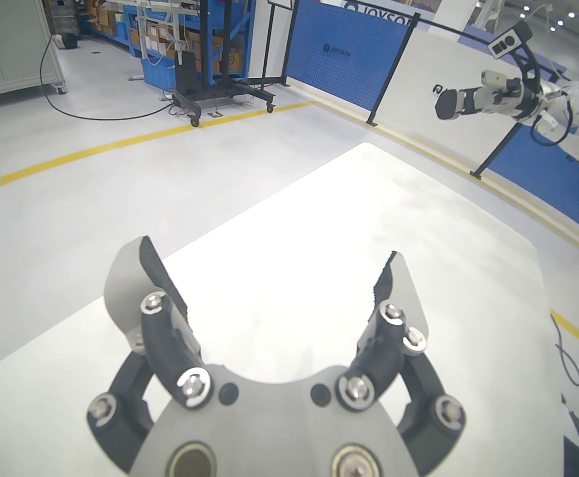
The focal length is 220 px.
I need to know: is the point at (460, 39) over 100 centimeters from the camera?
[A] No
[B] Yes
B
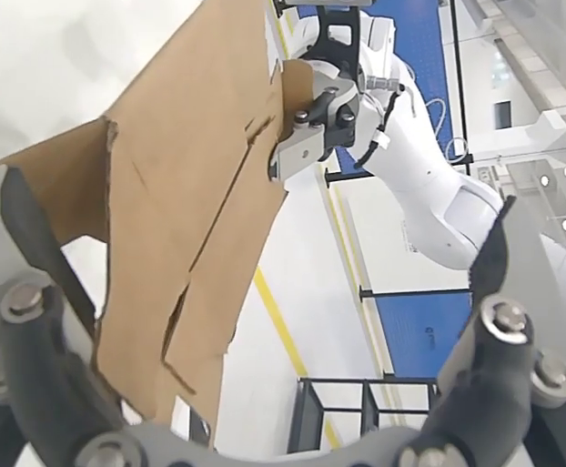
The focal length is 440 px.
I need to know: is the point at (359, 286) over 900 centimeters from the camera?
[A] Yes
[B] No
B
